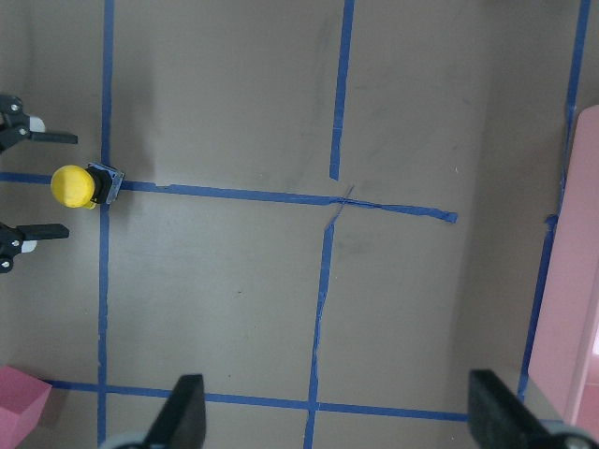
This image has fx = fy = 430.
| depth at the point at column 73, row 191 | 386 millimetres |
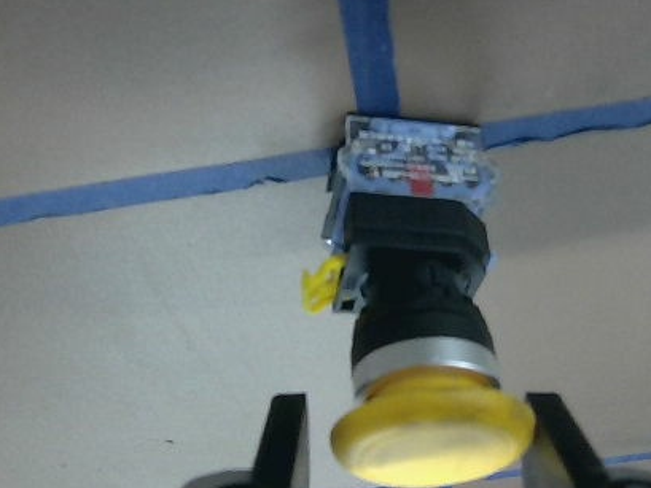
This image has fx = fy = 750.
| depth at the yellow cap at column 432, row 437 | 129 millimetres |
